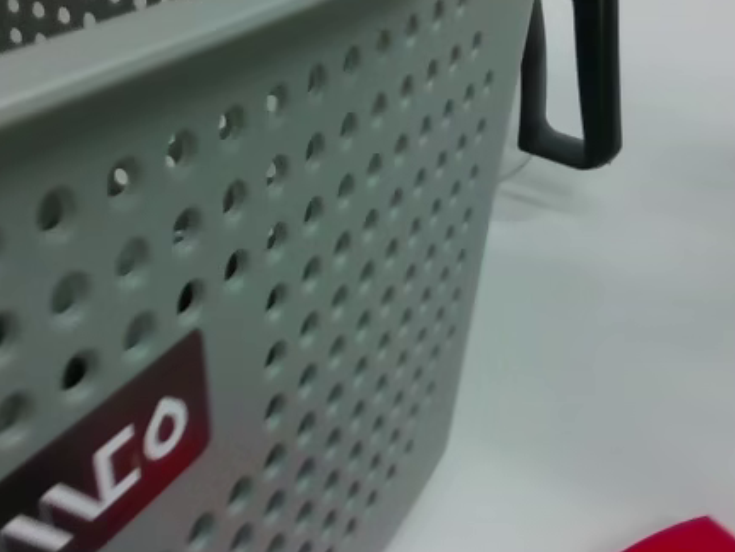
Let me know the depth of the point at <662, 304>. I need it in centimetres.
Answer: ~38.2 centimetres.
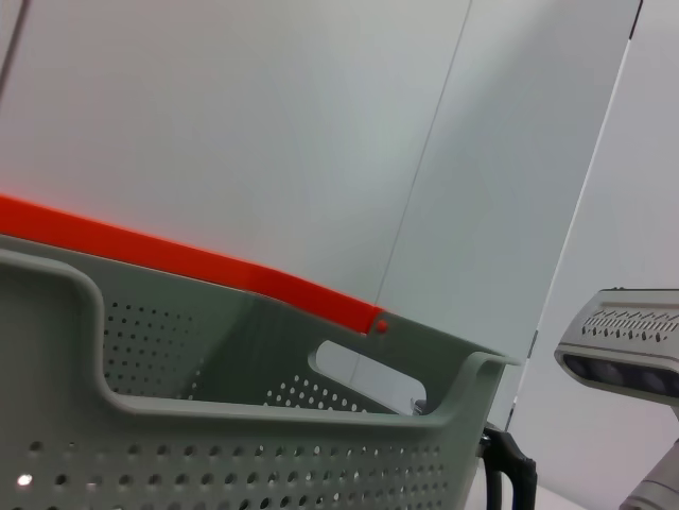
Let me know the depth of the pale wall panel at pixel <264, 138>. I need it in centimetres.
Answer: ~52.5 centimetres.
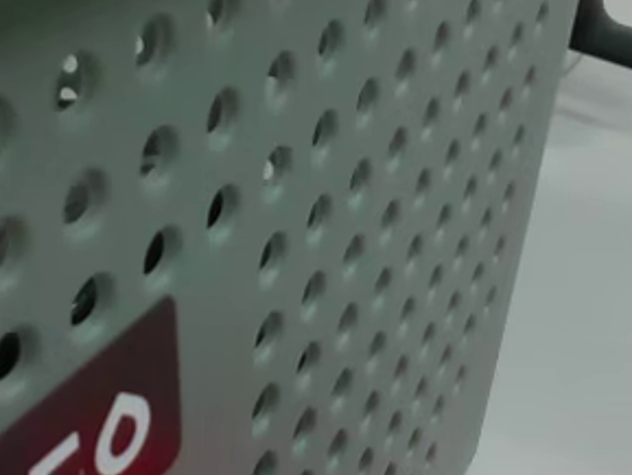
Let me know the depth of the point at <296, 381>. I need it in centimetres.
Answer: ~16.4 centimetres.
